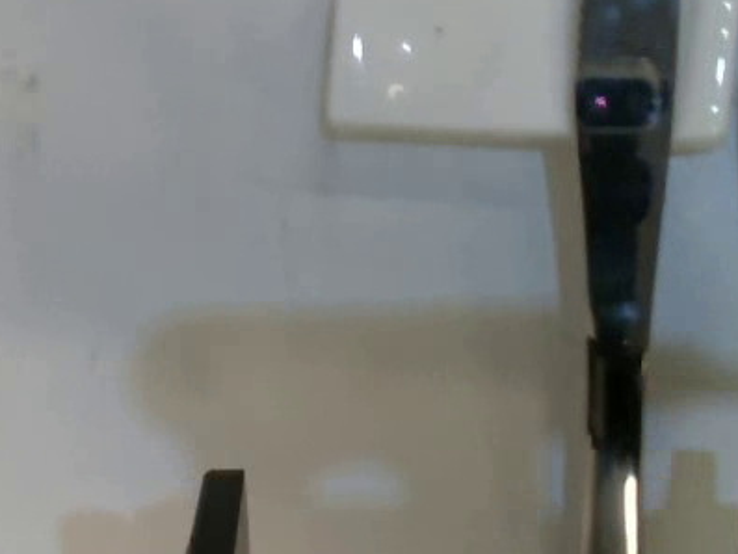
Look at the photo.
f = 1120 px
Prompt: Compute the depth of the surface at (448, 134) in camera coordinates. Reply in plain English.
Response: 217 mm from the camera.

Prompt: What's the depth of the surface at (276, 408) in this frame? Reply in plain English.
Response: About 237 mm from the camera.

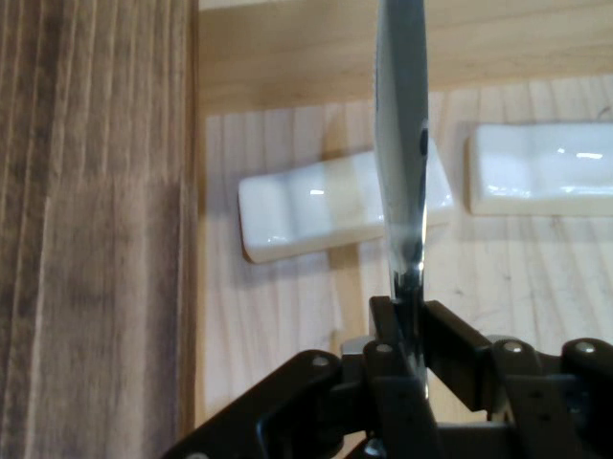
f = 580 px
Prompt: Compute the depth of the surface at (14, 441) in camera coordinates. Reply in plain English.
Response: 182 mm from the camera.

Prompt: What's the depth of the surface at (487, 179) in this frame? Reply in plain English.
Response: About 281 mm from the camera.

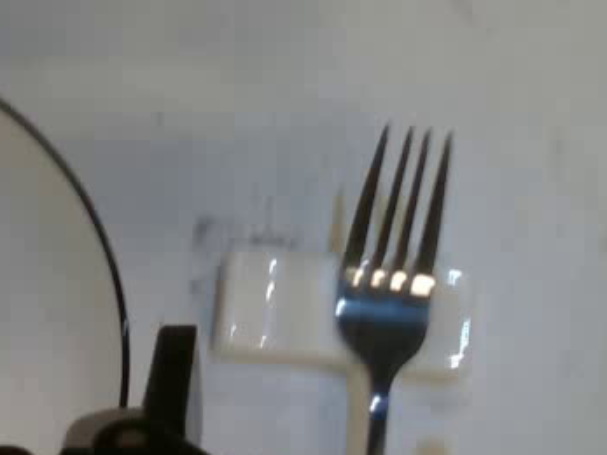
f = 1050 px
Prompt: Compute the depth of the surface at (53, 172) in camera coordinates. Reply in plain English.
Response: 300 mm from the camera.

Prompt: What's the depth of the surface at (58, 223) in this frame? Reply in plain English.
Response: About 302 mm from the camera.

